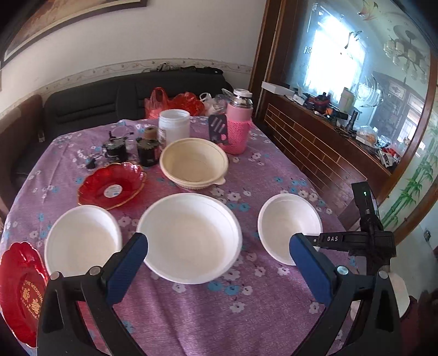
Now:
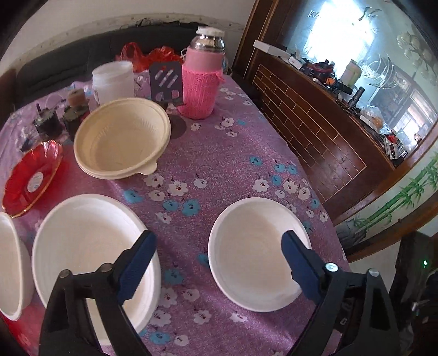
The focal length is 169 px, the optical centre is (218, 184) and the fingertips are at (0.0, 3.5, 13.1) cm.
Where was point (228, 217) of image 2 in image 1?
[267, 208]
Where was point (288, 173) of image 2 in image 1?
[300, 185]
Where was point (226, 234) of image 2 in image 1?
[267, 218]
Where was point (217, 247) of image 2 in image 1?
[263, 227]
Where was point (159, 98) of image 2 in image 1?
[213, 139]
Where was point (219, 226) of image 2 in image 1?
[263, 214]
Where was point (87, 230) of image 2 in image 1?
[181, 218]
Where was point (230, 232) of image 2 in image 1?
[269, 217]
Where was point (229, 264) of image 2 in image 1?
[272, 237]
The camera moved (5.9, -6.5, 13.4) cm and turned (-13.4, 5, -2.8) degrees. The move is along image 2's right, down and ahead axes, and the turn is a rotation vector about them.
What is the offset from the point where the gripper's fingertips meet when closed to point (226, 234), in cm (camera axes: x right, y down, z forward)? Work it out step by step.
Same point in image 1: (267, 218)
Lens distortion: small
Without the rotation = (267, 218) rotated by (13.4, -5, 2.8) degrees = (250, 180)
Disparity in y = 180 - 234 = -54 px
Pixels from centre = 180 - 184 = -4 px
Depth = (focal length * move down - pixels from centre * move ahead) / disparity = (169 * (-6.5) - (-4) * 13.4) / (-54) = (-1098.5 - (-53.6)) / (-54) = -1044.9 / (-54) = 19.4 cm
Right of the camera: about 0.9 cm
Down from the camera: about 5.9 cm
From the fingertips = (right, down, depth) - fingertips = (0.9, 5.9, 19.4) - (0.0, 3.5, 13.1) = (0.9, 2.4, 6.3) cm
Is that point where the fingertips would close? no
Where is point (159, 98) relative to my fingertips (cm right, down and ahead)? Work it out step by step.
Same point in image 1: (213, 139)
Lens distortion: too large to triangulate
Depth by eye: about 23.8 cm
Right of the camera: about -9.7 cm
Down from the camera: about -14.2 cm
From the fingertips = (right, down, depth) - fingertips = (-9.7, -14.2, 23.8) - (0.0, 3.5, 13.1) = (-9.7, -17.7, 10.7) cm
Is that point where the fingertips would close? no
